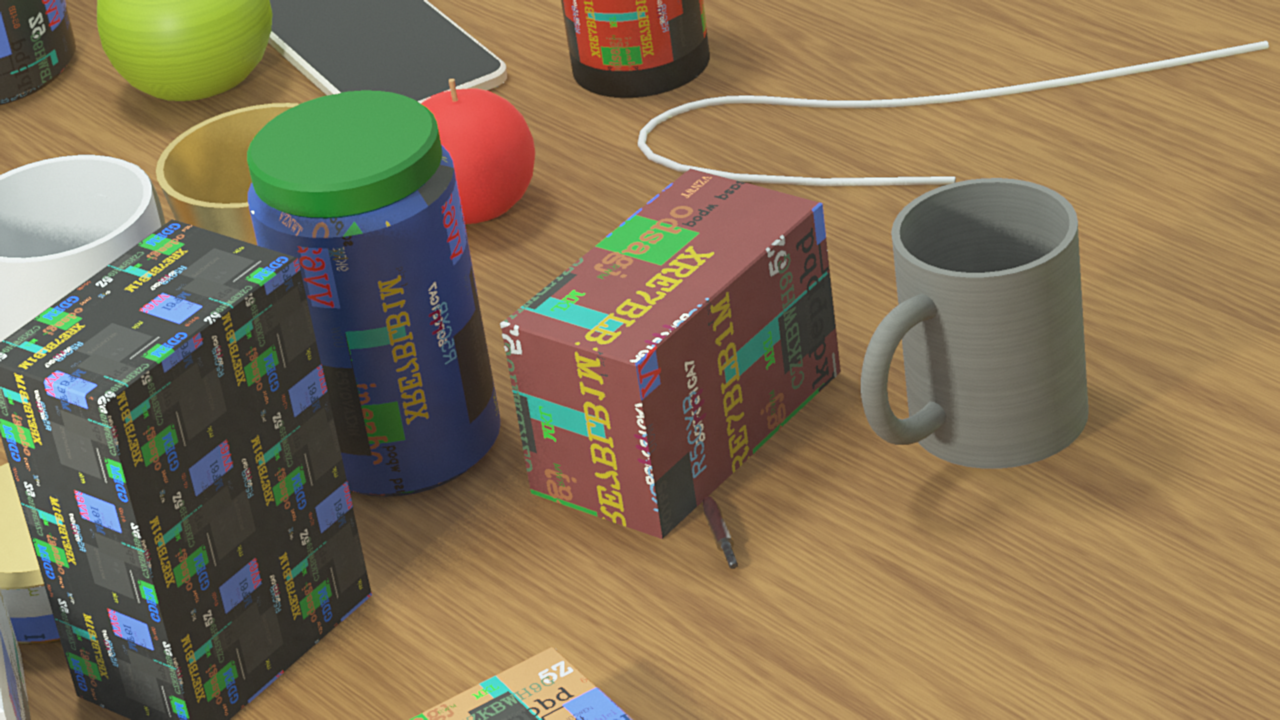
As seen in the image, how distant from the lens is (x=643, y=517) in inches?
47.34

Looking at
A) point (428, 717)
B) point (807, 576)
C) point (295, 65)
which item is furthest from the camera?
point (295, 65)

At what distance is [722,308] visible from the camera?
3.923 feet

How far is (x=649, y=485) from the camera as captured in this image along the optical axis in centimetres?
119.0

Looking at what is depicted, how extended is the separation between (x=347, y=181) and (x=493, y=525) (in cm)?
15.1

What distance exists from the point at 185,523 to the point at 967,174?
44.6 cm

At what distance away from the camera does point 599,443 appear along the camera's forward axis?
1195mm

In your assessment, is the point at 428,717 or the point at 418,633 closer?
the point at 428,717

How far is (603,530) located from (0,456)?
26.9 centimetres

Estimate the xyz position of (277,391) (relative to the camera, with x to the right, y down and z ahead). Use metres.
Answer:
(-0.129, 0.011, 1.121)

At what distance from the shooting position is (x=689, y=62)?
1491 millimetres

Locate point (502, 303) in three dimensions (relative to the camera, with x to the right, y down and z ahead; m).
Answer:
(-0.059, -0.024, 1.356)

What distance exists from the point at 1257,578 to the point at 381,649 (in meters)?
0.321

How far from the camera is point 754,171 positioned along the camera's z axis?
1.421 metres

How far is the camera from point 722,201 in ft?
4.084

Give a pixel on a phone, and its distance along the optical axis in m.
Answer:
[381,47], 1.547 m

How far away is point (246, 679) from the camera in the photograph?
1.148 metres

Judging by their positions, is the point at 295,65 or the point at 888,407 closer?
the point at 888,407
